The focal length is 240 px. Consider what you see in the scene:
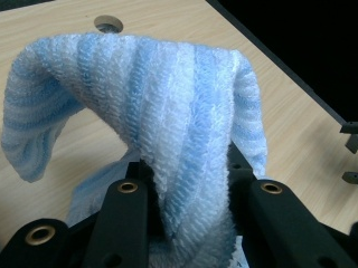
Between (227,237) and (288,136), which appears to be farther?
(288,136)

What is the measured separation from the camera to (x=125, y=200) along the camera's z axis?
0.067 meters

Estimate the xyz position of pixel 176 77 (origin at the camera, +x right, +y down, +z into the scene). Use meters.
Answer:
(-0.001, -0.018, 0.077)

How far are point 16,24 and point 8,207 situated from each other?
0.277 m

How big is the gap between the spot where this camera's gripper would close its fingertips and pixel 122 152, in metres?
0.209

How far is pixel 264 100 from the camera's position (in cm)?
45.3

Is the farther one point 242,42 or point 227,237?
point 242,42

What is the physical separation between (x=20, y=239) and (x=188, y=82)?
0.202 feet

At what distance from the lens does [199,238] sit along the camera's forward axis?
7.3 centimetres

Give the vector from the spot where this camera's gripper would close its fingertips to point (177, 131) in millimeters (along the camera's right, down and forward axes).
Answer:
(-3, -8, -40)

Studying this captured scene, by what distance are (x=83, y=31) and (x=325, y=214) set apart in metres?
0.470

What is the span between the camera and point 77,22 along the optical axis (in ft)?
1.297

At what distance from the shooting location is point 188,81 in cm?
7.7

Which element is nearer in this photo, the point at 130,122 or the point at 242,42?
the point at 130,122

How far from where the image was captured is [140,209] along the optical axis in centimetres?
6.3

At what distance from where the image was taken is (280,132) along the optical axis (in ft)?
1.391

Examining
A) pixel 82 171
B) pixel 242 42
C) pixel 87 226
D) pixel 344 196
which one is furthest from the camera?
pixel 242 42

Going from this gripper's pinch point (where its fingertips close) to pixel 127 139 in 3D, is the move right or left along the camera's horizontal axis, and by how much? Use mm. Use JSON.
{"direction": "left", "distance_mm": 20}

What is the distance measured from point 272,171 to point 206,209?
0.332m

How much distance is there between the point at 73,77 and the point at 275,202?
0.251ft

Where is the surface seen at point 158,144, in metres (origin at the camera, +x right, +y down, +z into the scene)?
(-0.007, 0.003, 0.075)

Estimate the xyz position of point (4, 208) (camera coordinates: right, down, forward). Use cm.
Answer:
(-17.9, 7.7, 23.7)

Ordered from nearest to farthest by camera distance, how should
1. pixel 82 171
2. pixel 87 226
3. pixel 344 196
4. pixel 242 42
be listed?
1. pixel 87 226
2. pixel 82 171
3. pixel 344 196
4. pixel 242 42

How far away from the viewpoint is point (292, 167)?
0.394 meters

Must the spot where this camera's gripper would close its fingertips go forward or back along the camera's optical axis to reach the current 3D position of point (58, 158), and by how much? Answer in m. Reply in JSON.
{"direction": "forward", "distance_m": 0.164}

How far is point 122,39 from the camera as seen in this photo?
0.274 ft

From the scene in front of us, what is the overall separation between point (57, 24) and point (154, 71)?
1.273 ft
